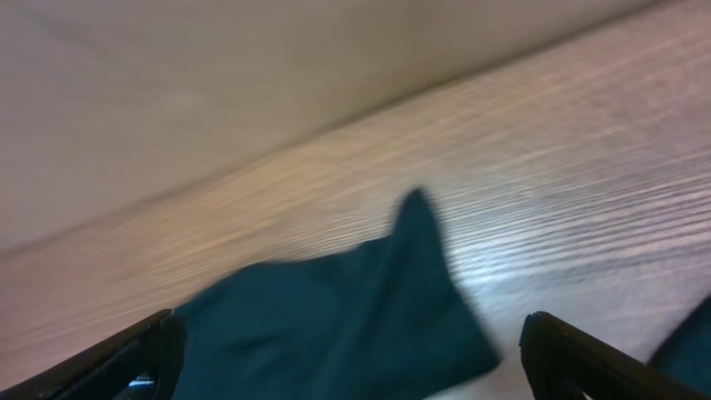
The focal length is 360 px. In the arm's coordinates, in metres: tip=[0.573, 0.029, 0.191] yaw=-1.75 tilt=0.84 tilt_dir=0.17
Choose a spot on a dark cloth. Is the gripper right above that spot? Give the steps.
Dark cloth: pixel (347, 326)
Spot straight below the gripper: (443, 330)
Error right in the image: about -0.073 m
Error up in the image: about 0.002 m
Image right, in the arm's axes = (cos(yaw), sin(yaw)) = (cos(-1.75), sin(-1.75)) = (-0.178, -0.984)
Image up, in the arm's axes = (-sin(yaw), cos(yaw)) = (0.984, -0.178)
Move = error right * image right + error up * image up = -0.073 * (-0.178, -0.984) + 0.002 * (0.984, -0.178) = (0.015, 0.071) m
New position = tip + move = (0.573, 0.029) + (0.015, 0.071) = (0.588, 0.100) m
Length of the move = sqrt(0.015^2 + 0.071^2) = 0.073 m
Lined up (within 0.02 m)? 0.073 >= 0.02, so no
